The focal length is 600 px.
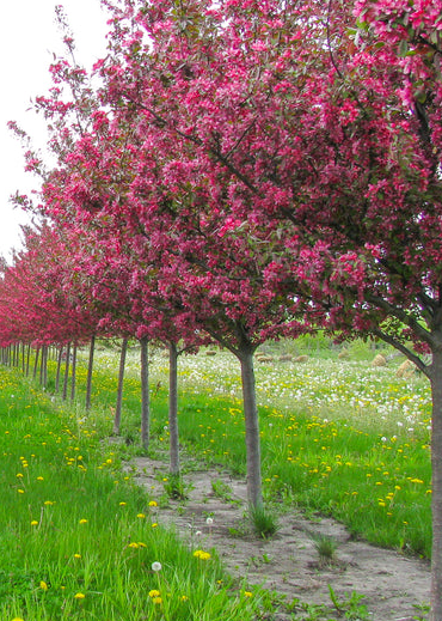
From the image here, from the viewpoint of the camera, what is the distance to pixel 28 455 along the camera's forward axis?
832 cm

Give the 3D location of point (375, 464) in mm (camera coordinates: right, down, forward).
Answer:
(2309, 2296, 8871)

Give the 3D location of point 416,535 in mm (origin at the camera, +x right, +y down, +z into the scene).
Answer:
(2016, 2316, 6140)

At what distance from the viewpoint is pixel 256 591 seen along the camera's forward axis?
4217 mm

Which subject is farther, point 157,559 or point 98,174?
point 98,174

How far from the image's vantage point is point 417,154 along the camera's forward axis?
3.88 meters

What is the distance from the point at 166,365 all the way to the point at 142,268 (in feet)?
97.1

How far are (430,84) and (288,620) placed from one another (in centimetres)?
368

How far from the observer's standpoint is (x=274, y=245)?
4229mm

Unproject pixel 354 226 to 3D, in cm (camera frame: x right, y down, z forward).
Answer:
(97, -61, 429)

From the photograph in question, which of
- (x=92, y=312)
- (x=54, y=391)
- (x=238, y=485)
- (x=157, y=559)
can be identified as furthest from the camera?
(x=54, y=391)

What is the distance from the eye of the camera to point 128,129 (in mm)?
5992

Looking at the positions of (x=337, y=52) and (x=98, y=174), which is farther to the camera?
(x=98, y=174)

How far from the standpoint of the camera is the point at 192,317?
6560 millimetres

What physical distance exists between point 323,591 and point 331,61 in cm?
419

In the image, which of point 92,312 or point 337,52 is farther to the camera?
point 92,312

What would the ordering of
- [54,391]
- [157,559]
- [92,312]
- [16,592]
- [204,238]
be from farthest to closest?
[54,391] > [92,312] > [204,238] > [157,559] > [16,592]

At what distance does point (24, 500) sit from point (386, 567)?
3548mm

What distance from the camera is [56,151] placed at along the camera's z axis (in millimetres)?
12509

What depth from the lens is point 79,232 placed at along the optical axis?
892 centimetres

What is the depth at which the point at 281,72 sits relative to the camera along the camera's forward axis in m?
4.11

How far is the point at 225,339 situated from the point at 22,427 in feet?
15.1

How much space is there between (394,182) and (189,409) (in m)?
11.8
